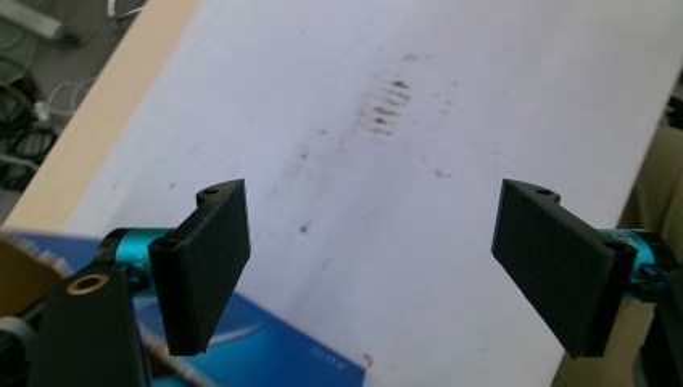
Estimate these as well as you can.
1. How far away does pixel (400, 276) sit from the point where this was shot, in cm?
approximately 33.2 cm
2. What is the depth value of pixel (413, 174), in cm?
approximately 34.8 cm
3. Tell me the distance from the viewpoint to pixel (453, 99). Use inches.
approximately 14.1 in
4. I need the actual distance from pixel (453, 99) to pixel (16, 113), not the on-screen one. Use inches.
approximately 60.3 in
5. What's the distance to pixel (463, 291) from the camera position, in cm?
approximately 32.2 cm
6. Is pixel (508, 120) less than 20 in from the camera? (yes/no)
yes
